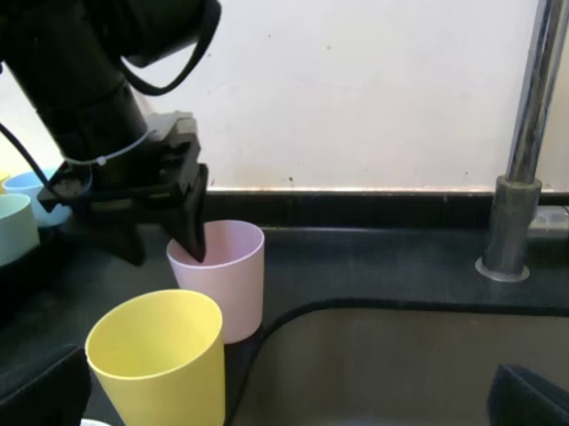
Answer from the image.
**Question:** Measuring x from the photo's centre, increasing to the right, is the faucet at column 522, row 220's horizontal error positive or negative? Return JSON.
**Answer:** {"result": "positive"}

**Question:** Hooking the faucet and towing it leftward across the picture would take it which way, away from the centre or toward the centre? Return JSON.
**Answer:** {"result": "toward the centre"}

